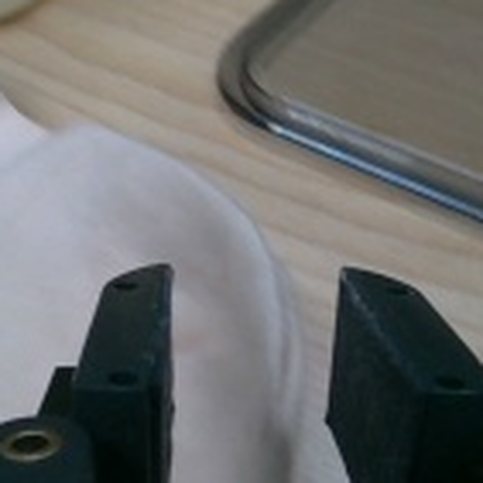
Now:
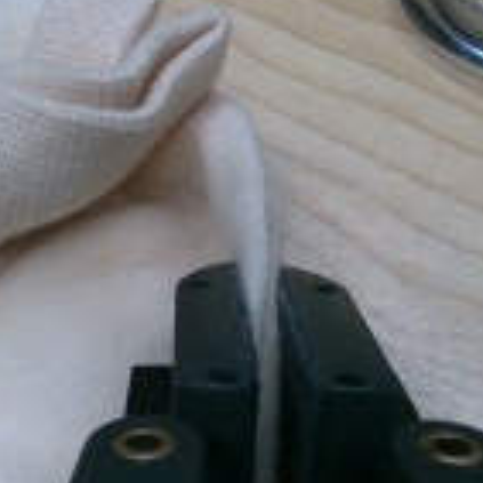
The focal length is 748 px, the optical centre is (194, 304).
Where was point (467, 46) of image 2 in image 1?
[272, 125]
